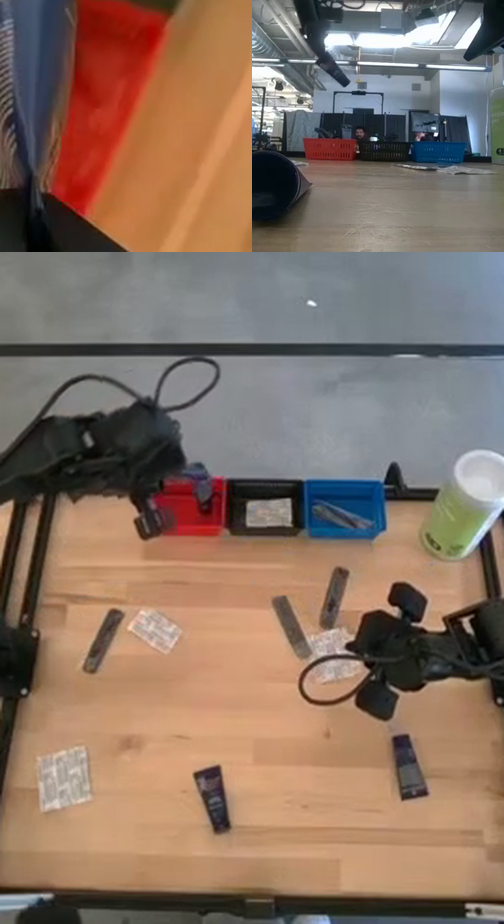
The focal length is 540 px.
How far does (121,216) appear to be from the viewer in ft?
1.200

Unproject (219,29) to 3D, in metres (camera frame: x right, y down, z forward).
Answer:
(0.055, -0.061, 0.369)

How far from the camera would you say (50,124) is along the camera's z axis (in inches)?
4.38

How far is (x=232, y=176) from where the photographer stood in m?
0.359

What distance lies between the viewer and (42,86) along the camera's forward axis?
0.113 m

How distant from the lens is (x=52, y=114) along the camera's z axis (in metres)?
0.113

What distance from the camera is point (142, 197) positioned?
1.198 feet

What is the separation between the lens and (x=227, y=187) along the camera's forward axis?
1.177ft

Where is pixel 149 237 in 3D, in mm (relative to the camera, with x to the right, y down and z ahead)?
(13, 71, 362)

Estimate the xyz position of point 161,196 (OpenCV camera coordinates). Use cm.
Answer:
(2.0, 4.5, 36.3)

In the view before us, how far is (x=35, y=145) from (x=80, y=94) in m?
0.272

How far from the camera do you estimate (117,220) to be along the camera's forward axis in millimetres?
366

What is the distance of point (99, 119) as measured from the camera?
1.226ft

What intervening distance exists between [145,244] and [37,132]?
266mm
